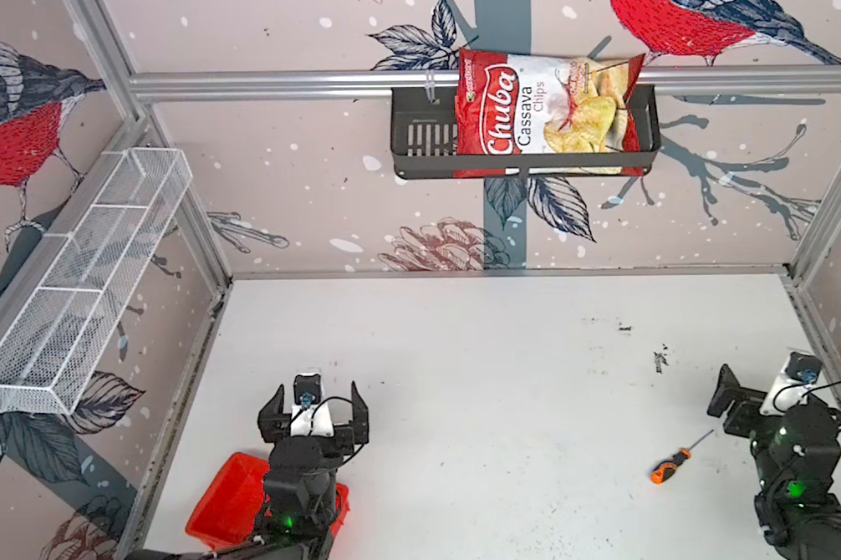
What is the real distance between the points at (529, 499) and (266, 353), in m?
0.56
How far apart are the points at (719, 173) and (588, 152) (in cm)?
35.5
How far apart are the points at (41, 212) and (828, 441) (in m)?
1.00
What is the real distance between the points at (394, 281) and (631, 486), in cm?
62.1
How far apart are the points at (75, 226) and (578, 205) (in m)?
0.82
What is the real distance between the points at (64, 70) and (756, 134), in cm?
107.2
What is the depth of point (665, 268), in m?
1.28
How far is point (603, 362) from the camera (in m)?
1.10
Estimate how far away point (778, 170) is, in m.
1.09
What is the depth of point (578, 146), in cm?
89.8
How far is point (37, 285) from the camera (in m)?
0.72
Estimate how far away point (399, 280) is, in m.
1.27
